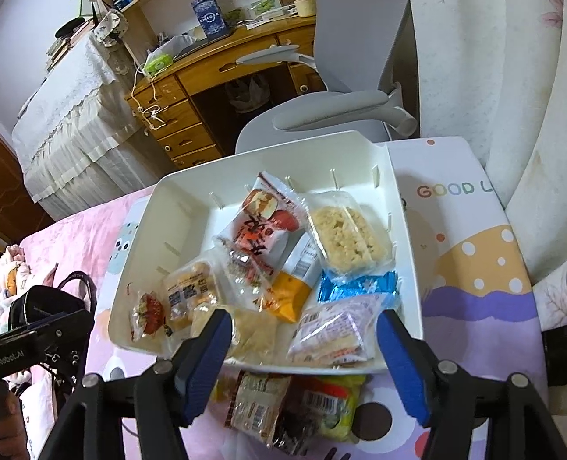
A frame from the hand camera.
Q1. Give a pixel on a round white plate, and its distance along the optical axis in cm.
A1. I don't see any round white plate in this image.

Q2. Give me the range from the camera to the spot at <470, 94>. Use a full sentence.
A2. In camera coordinates, the spot at <470, 94> has a depth of 30.4 cm.

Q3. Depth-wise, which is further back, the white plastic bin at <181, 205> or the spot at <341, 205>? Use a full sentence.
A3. Looking at the white plastic bin at <181, 205> and the spot at <341, 205>, the one further back is the white plastic bin at <181, 205>.

